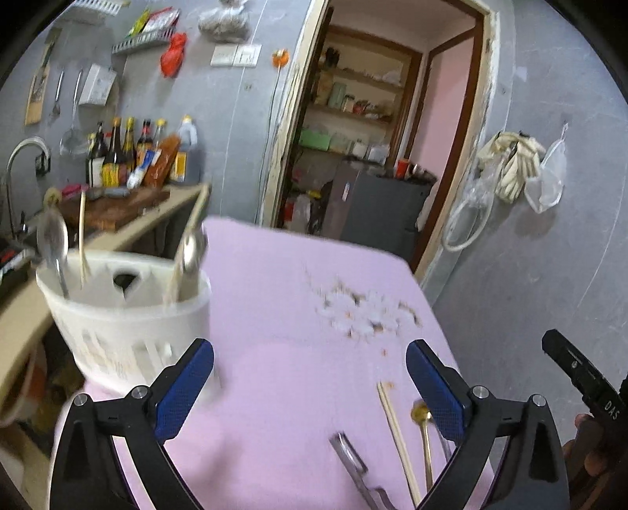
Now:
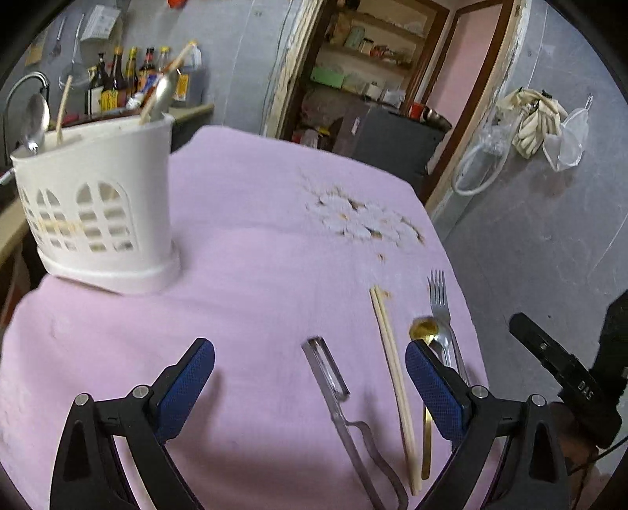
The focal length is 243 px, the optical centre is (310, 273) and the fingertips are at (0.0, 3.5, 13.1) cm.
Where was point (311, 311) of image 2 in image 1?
[332, 412]
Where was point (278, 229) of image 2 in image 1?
[293, 338]
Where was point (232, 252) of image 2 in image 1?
[258, 368]
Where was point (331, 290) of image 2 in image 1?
[345, 392]
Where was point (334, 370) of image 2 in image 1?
[354, 454]
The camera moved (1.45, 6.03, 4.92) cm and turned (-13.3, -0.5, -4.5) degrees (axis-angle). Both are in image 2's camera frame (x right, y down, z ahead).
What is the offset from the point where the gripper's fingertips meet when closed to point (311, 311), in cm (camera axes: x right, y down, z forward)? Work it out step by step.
In image 1: (332, 412)
Lens distortion: too large to triangulate
Estimated depth ≈ 19.8 cm
Right of the camera = (x - centre x) · depth / focal length = (311 - 310) · 19.8 / 243 = 0.1 cm
Down from the camera = (y - centre y) · depth / focal length = (311 - 273) · 19.8 / 243 = 3.1 cm
Offset = (right, down, depth) - fingertips = (0.1, 3.1, 19.8) - (0.0, 3.5, 13.1) = (0.1, -0.4, 6.7) cm
Is that point where the fingertips would close? no
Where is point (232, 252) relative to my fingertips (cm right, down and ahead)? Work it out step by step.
In image 1: (258, 368)
Lens distortion: too large to triangulate
Estimated depth ≈ 22.1 cm
Right of the camera ≈ -7.3 cm
Down from the camera ≈ -2.0 cm
Offset = (right, down, depth) - fingertips = (-7.3, -2.0, 22.1) - (0.0, 3.5, 13.1) = (-7.3, -5.5, 9.0) cm
Is that point where the fingertips would close? no
